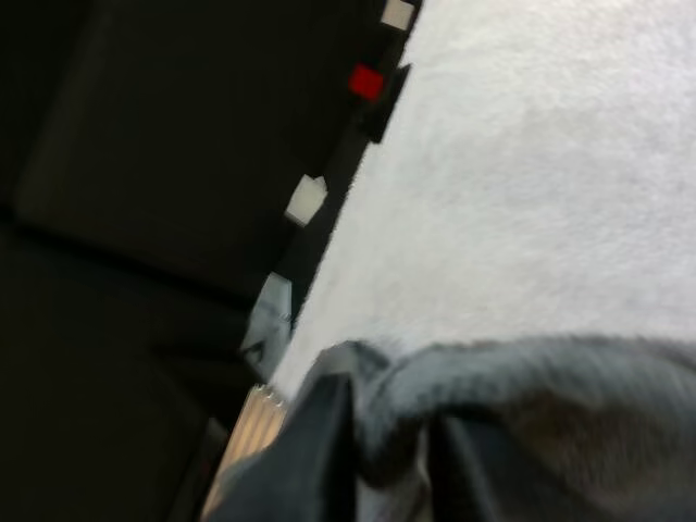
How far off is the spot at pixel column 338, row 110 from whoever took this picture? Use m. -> In this image, the depth of the spot at pixel column 338, row 110 is roughly 1.071 m.
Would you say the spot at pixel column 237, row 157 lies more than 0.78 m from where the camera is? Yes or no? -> Yes
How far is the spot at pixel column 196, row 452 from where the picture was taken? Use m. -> The range from the camera to the spot at pixel column 196, row 452 is 1.133 m.
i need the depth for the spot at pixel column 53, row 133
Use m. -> The spot at pixel column 53, row 133 lies at roughly 0.921 m from the camera.
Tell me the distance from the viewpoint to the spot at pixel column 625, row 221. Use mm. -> The distance between the lens and the spot at pixel column 625, row 221 is 340 mm.
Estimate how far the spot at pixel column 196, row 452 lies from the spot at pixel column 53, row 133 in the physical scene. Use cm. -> Straight-line distance, the spot at pixel column 53, row 133 to the spot at pixel column 196, row 452: 56.2 cm.
